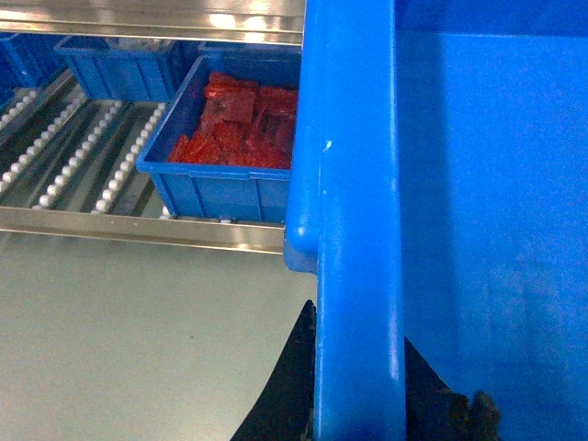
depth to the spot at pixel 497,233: 22.8cm
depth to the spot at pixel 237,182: 78.2cm
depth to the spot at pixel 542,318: 21.7cm
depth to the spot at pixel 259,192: 80.1cm
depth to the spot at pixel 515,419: 19.8cm
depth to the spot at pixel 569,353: 21.3cm
